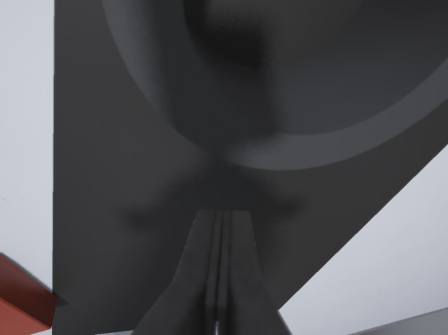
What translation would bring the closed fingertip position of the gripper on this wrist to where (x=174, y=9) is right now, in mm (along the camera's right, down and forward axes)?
(-9, -55, -42)

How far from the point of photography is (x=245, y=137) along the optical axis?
82mm

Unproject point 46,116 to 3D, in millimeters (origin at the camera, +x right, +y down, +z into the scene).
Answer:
(-70, -20, 118)

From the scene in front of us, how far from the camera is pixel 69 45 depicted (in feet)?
0.34

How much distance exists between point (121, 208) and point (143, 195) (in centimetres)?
1.5

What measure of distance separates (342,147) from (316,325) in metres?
0.42

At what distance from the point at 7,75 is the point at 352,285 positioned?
1.199 feet

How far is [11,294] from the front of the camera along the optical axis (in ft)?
0.55

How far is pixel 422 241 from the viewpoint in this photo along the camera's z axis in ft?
0.95

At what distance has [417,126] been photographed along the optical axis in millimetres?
166

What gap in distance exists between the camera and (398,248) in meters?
0.29

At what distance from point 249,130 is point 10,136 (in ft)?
0.33

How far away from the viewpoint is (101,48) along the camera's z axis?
104mm

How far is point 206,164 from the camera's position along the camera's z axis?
152mm

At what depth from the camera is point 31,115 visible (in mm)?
117

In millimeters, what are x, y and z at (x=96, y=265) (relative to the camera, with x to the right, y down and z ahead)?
(-83, 65, 195)

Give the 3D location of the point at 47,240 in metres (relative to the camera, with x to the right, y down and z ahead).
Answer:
(-0.099, 0.041, 0.168)

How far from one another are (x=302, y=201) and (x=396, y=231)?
131mm

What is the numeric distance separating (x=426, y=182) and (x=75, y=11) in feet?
0.80
